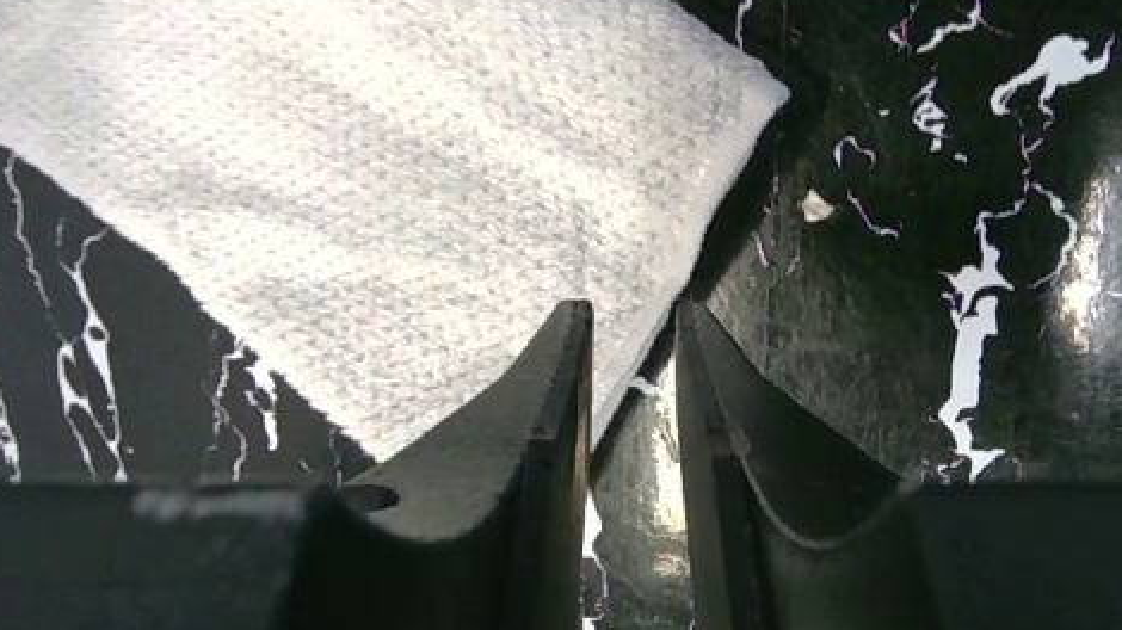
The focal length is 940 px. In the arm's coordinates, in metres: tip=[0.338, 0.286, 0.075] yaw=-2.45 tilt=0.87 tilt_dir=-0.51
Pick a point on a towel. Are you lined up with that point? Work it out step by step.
Towel: pixel (397, 122)
Going straight down, the gripper lands at: (746, 273)
Offset right in the image ≈ -0.078 m
Offset up in the image ≈ 0.034 m
Image right, in the arm's axes = (cos(yaw), sin(yaw)) = (cos(-2.45), sin(-2.45)) = (-0.770, -0.638)
Image up, in the arm's axes = (-sin(yaw), cos(yaw)) = (0.638, -0.770)
Move = offset right × image right + offset up × image up = -0.078 × (-0.770, -0.638) + 0.034 × (0.638, -0.770) = (0.082, 0.024) m
Goal = tip + move = (0.338, 0.286) + (0.082, 0.024) = (0.420, 0.310) m
Length of the move = √(0.082² + 0.024²) = 0.085 m
Lined up (within 0.02 m)? 0.085 ≥ 0.02, so no
